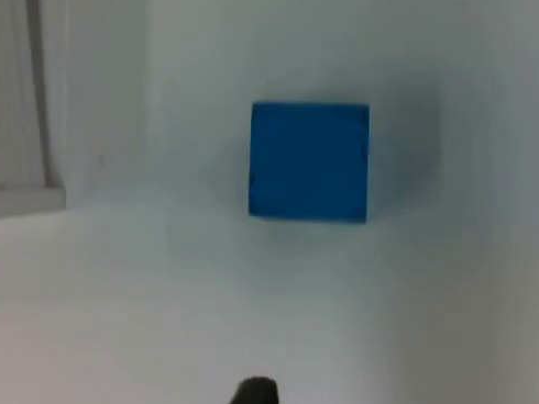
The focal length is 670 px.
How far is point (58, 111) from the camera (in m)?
0.34
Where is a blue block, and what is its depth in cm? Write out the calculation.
Position in the image: (309, 161)
Edges: (250, 159), (368, 163)
Span in the image = √((368 − 250)² + (163 − 159)²) = 118 px
Actual span ≈ 4.9 cm
Depth = focal length × actual span / span in the image = 670 × 4.9 / 118 = 27.8 cm
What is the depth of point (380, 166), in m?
0.33
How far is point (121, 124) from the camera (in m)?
0.34
